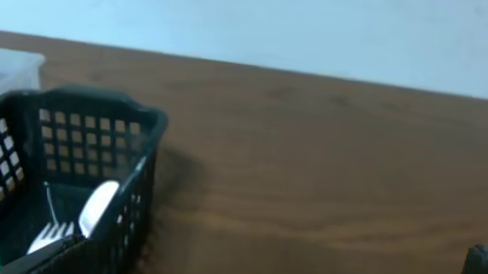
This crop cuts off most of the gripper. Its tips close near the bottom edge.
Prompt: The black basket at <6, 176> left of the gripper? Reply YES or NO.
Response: YES

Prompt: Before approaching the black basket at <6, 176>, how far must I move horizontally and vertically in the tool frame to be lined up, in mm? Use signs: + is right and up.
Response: [-204, -85]

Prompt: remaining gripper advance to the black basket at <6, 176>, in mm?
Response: 178

